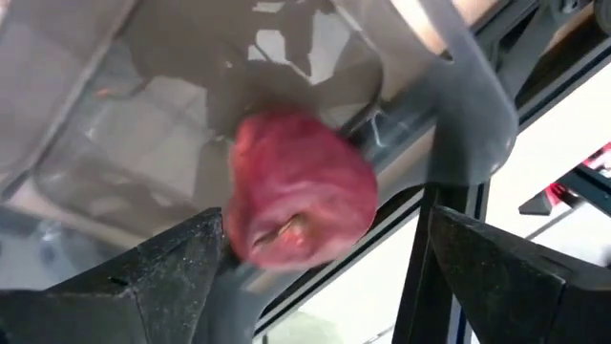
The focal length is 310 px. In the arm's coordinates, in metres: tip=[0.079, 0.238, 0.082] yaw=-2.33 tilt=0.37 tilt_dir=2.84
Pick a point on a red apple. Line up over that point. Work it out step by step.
Red apple: at (301, 202)
Where the gripper would land: (328, 210)
Gap right in the image: about -0.010 m
Gap up in the image: about 0.005 m
Image right, in the arm's axes = (cos(yaw), sin(yaw)) = (cos(-2.33), sin(-2.33)) = (-0.688, -0.725)
Image up, in the arm's axes = (-sin(yaw), cos(yaw)) = (0.725, -0.688)
Move = gap right * image right + gap up * image up = -0.010 * (-0.688, -0.725) + 0.005 * (0.725, -0.688) = (0.011, 0.004) m
Target = tip + move = (0.079, 0.238) + (0.011, 0.004) = (0.090, 0.242) m
Length of the move = sqrt(0.011^2 + 0.004^2) = 0.012 m
Lined up before moving (within 0.02 m)? 0.012 < 0.02, so yes
